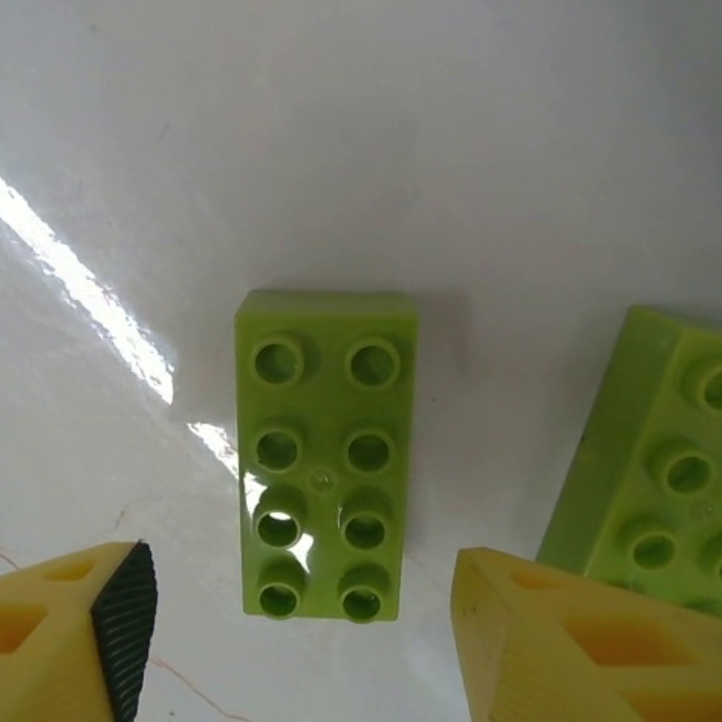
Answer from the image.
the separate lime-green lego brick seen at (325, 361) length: 67 millimetres
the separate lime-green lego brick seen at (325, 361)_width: 31 millimetres
